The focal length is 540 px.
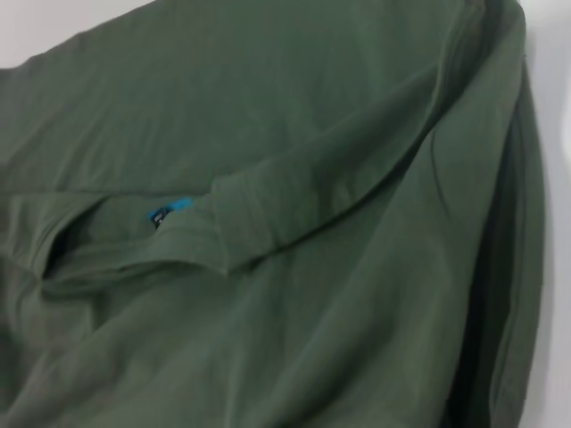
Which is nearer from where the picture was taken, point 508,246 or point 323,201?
point 508,246

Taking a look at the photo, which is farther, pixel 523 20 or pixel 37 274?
pixel 37 274

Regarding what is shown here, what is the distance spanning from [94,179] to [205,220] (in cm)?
13.2

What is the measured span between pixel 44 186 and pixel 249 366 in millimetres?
265

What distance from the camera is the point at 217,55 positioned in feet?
1.341

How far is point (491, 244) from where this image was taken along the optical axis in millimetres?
243

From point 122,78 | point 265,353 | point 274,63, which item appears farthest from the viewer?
point 122,78

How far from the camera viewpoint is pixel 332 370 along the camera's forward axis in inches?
9.58

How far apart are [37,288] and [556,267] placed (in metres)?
0.331

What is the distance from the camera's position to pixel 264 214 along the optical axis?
0.304 meters

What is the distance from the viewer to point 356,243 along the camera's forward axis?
0.910ft

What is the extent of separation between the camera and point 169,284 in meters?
0.327

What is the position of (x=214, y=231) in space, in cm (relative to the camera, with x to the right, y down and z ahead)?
(-4.5, 0.9, 32.1)

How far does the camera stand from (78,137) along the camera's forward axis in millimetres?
451

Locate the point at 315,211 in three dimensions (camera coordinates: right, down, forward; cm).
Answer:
(1.3, -0.2, 29.3)

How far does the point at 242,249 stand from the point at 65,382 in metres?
0.140

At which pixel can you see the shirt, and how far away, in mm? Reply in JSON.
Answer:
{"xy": [312, 267], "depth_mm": 284}

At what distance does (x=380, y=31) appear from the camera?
1.103ft
